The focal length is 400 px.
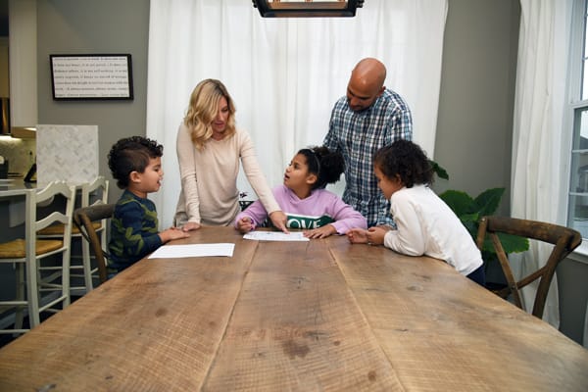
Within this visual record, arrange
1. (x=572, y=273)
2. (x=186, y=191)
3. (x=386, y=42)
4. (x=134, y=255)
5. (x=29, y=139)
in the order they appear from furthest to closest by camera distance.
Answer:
(x=29, y=139) → (x=386, y=42) → (x=572, y=273) → (x=186, y=191) → (x=134, y=255)

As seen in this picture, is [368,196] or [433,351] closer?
[433,351]

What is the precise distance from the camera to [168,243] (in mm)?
1438

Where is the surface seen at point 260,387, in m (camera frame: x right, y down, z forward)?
(-0.04, 0.23, 0.49)

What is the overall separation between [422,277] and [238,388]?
0.66 m

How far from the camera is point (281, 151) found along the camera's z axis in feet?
9.64

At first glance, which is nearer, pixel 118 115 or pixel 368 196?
pixel 368 196

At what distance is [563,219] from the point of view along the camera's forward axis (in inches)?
93.6

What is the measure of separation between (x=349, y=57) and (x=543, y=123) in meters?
1.34

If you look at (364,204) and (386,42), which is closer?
(364,204)

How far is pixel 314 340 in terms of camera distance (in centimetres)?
62

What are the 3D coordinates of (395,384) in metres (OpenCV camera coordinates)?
(0.13, 0.24, 0.50)

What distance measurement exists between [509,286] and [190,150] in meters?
1.41

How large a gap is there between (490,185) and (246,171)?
211 centimetres

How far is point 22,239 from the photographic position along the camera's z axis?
2557 mm

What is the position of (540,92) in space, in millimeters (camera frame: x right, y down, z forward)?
(1500, -629, 2412)

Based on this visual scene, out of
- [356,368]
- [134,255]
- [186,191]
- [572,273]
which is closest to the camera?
[356,368]

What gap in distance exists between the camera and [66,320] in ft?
2.23

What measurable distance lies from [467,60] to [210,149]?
223 centimetres

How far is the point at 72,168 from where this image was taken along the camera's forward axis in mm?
3223

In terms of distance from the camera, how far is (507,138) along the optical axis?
3.02 metres

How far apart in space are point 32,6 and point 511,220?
3.62m

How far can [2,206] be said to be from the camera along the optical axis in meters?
2.57
